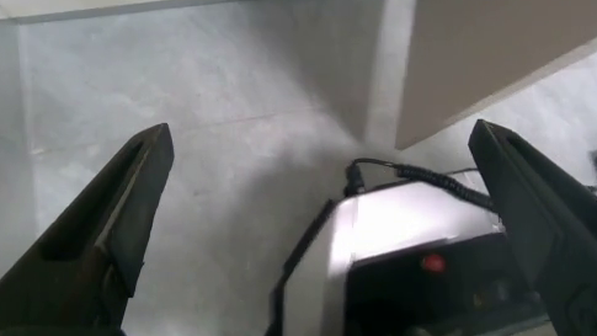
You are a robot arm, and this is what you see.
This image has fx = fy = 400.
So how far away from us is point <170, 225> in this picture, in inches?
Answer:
Roughly 31.3 inches
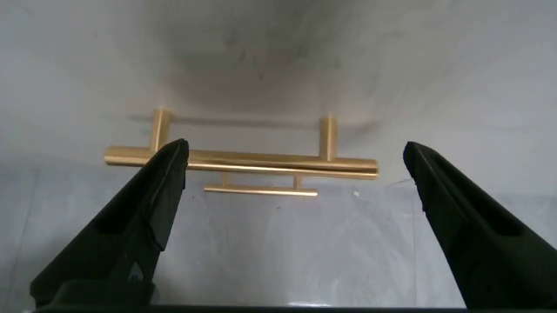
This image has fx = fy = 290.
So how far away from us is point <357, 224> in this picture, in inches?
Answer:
Roughly 22.4 inches
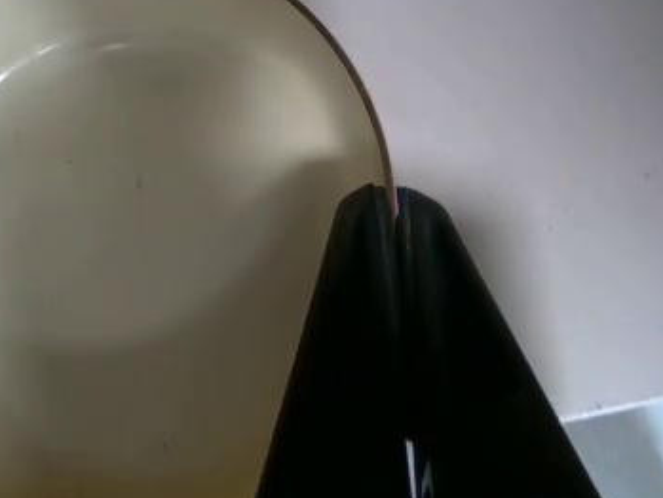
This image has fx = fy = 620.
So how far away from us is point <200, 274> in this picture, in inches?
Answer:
Roughly 6.0 inches
